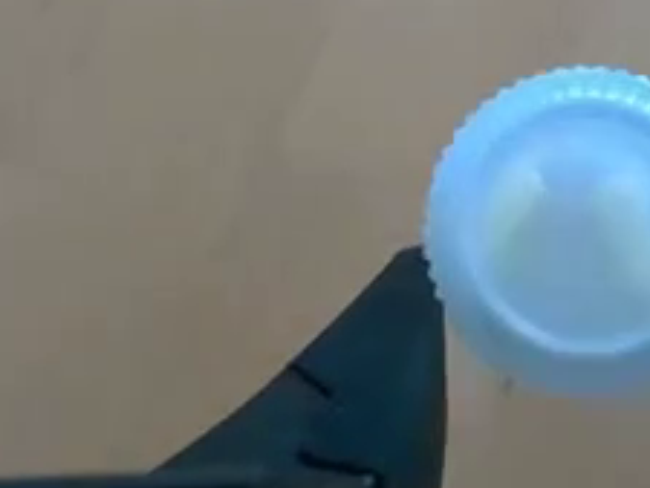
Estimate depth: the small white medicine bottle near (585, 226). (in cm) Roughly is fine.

Roughly 8 centimeters from the viewpoint.

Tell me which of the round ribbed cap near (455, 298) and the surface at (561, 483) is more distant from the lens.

The farther one is the surface at (561, 483).

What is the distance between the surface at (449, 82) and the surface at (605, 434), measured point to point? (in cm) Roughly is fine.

Looks like 7 centimeters.

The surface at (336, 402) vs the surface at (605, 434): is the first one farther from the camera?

No

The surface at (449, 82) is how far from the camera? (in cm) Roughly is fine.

I'd say 19 centimeters.

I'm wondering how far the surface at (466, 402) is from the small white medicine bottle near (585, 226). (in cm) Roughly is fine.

About 10 centimeters.

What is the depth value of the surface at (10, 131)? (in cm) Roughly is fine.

Close to 21 centimeters.

